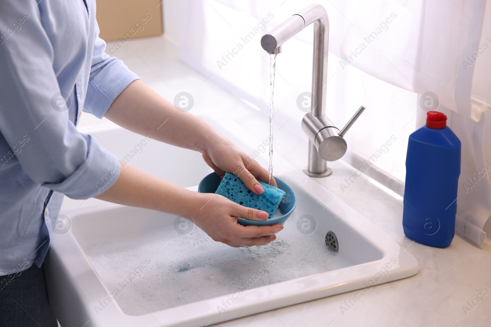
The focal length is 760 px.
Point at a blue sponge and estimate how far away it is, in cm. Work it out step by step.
Location: (249, 197)
Opposite edges: (219, 184), (279, 203)
Size in the image = sqrt((279 - 219)**2 + (203 - 184)**2) = 63 px
Physical size ~ 10.0 cm
Distance = focal length * physical size / size in the image = 760 * 10.0 / 63 = 120.6 cm
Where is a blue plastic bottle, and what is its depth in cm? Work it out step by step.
Location: (431, 183)
Opposite edges: (428, 245), (435, 111)
Size in the image = sqrt((435 - 428)**2 + (245 - 111)**2) = 134 px
Physical size ~ 20.3 cm
Distance = focal length * physical size / size in the image = 760 * 20.3 / 134 = 115.1 cm
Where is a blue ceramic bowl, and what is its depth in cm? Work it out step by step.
Location: (283, 206)
Opposite edges: (199, 185), (293, 210)
Size in the image = sqrt((293 - 199)**2 + (210 - 185)**2) = 97 px
Physical size ~ 16.2 cm
Distance = focal length * physical size / size in the image = 760 * 16.2 / 97 = 126.9 cm
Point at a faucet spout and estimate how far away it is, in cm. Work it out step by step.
Location: (316, 115)
Opposite edges: (299, 11), (328, 174)
Size in the image = sqrt((328 - 299)**2 + (174 - 11)**2) = 166 px
Physical size ~ 27.8 cm
Distance = focal length * physical size / size in the image = 760 * 27.8 / 166 = 127.3 cm
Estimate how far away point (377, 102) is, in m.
1.36
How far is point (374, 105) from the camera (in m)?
1.37
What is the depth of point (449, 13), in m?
1.16
